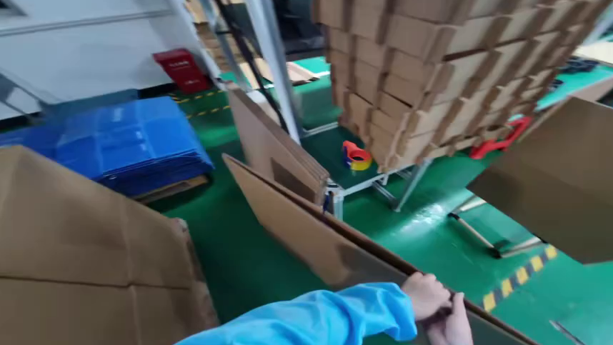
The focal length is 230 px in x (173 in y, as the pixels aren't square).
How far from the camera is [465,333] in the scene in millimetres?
330

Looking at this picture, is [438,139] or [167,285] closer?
[438,139]

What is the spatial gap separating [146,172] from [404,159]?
65.39 inches

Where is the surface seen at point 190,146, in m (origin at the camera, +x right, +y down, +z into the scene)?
(-0.729, -0.214, 1.576)

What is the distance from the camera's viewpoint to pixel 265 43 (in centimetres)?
59.8

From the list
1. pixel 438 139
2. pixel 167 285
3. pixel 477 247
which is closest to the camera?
pixel 438 139

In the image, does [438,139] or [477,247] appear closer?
[438,139]

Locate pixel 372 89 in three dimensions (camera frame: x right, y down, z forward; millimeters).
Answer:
(169, -280, 582)

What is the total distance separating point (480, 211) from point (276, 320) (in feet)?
5.25

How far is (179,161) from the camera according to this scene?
5.403 feet

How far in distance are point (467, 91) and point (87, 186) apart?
4.653ft

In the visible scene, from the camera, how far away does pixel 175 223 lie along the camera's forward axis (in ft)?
5.15

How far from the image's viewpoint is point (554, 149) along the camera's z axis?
2.329ft

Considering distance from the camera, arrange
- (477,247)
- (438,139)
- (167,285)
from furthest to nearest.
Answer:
1. (477,247)
2. (167,285)
3. (438,139)

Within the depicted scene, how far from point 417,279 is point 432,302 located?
0.05m

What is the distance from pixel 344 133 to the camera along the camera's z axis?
105.5 centimetres

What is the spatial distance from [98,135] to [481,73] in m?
2.16

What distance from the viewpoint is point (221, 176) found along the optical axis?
1.96 m

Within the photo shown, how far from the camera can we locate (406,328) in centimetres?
32.4

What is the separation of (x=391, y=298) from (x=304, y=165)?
1.763 ft

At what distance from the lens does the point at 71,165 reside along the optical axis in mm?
1524

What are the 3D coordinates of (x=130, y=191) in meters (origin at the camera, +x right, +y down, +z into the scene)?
(-1.221, 0.187, 1.760)
